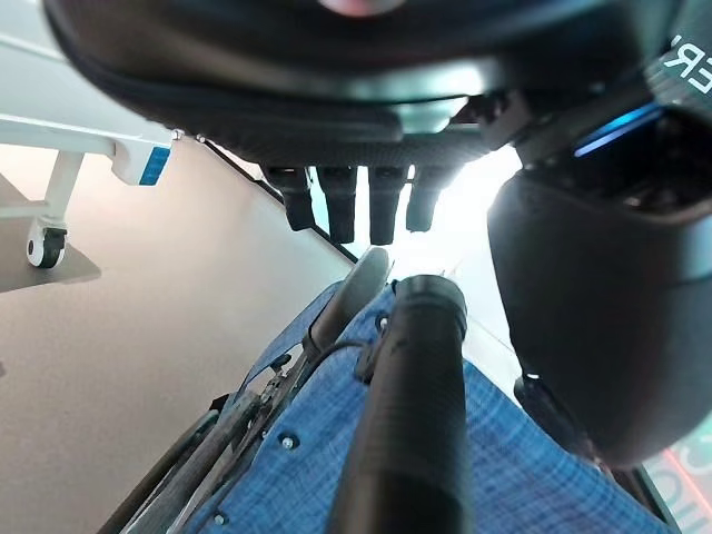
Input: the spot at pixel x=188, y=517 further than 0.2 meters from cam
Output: yes
